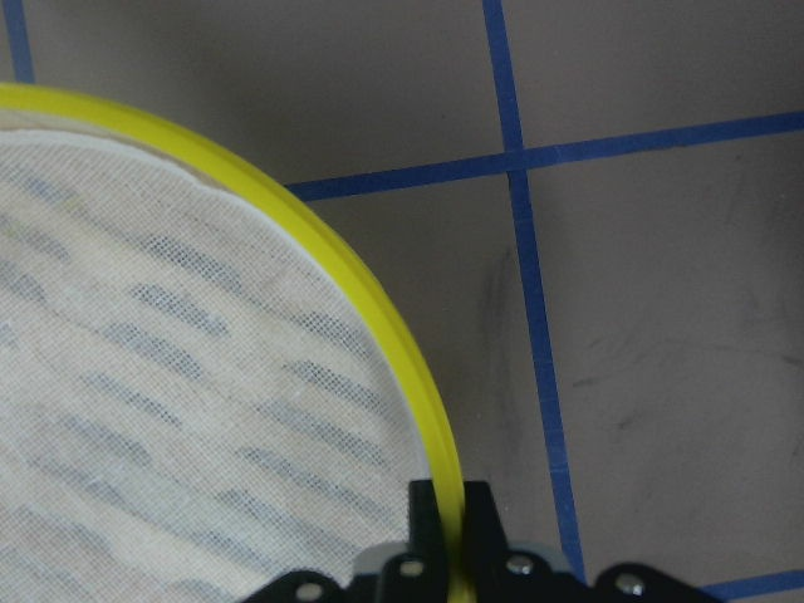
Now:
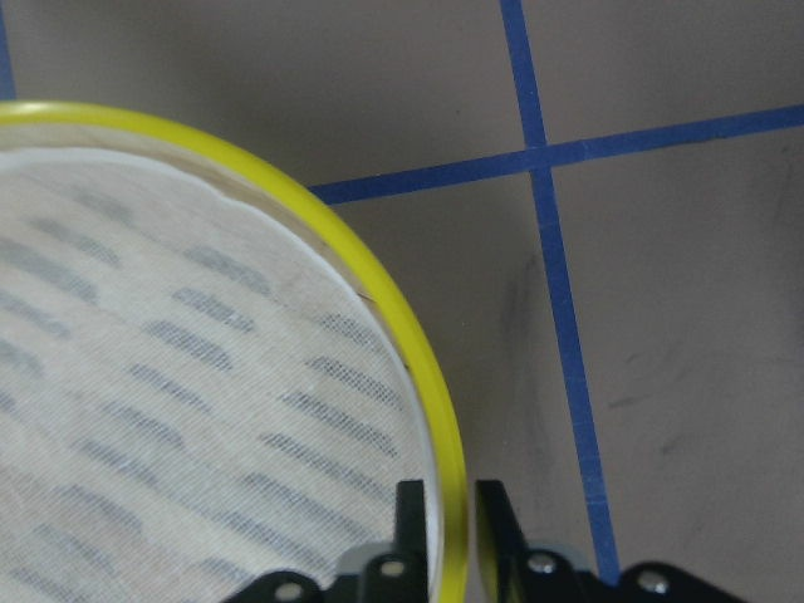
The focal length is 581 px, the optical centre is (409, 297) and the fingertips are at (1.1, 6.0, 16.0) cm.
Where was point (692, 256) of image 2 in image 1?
[652, 253]
